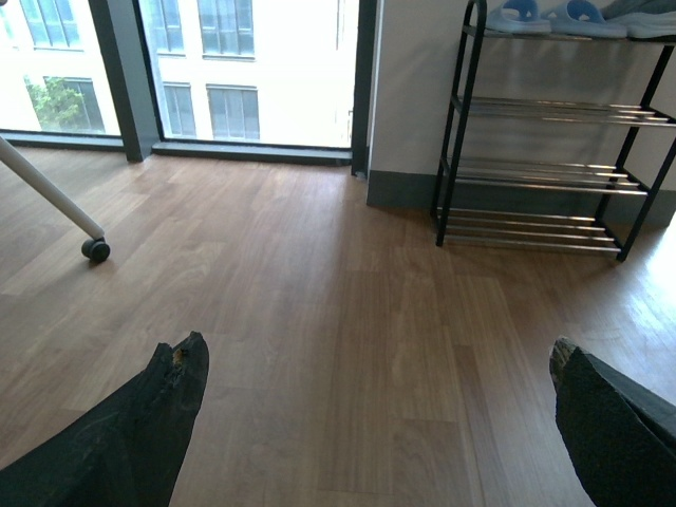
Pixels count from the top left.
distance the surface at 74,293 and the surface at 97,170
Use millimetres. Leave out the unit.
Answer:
764
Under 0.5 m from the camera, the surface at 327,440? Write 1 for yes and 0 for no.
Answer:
0
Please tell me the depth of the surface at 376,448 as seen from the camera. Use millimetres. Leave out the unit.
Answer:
629
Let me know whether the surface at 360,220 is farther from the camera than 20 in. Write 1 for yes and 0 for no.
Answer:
1
